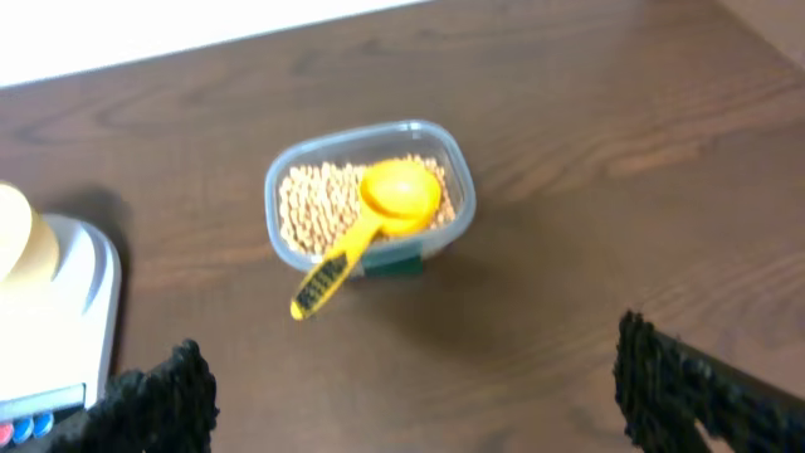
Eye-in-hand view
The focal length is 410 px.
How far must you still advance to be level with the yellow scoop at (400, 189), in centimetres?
23.5 centimetres

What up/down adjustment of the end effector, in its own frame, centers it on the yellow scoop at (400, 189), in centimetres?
3.8 centimetres down

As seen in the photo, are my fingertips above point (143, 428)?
yes

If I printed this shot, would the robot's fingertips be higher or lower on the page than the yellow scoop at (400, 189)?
lower

